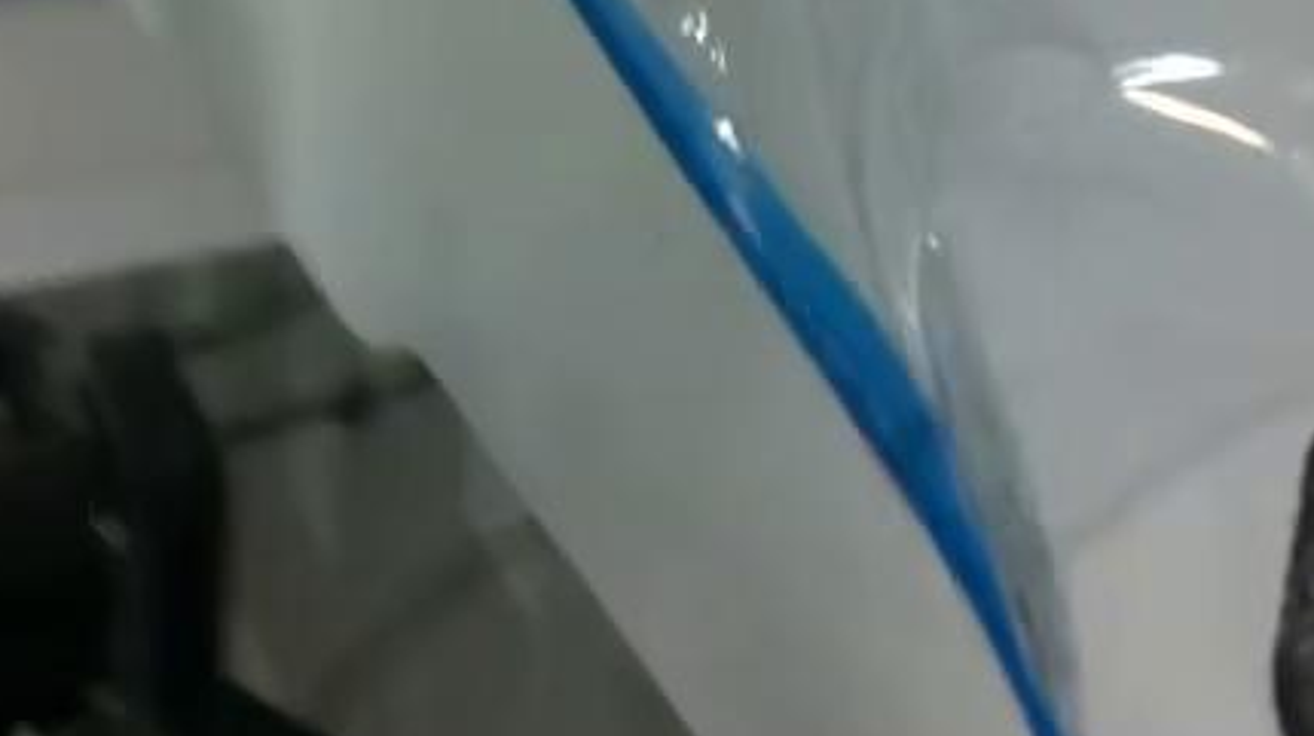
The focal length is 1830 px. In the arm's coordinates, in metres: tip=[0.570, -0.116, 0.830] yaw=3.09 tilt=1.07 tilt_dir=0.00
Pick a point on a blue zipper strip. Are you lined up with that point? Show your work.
Blue zipper strip: pixel (765, 224)
Where the gripper would land if lowered straight down: right of the image
Gap right in the image ≈ -0.158 m
Gap up in the image ≈ -0.084 m
Image right, in the arm's axes = (cos(yaw), sin(yaw)) = (cos(3.09), sin(3.09)) = (-0.999, 0.052)
Image up, in the arm's axes = (-sin(yaw), cos(yaw)) = (-0.052, -0.999)
Move = gap right × image right + gap up × image up = -0.158 × (-0.999, 0.052) + (-0.084) × (-0.052, -0.999) = (0.162, 0.076) m
Goal = tip + move = (0.570, -0.116) + (0.162, 0.076) = (0.732, -0.040) m
Distance to move = √(0.162² + 0.076²) = 0.179 m
Lined up (within 0.02 m)? 0.179 ≥ 0.02, so no
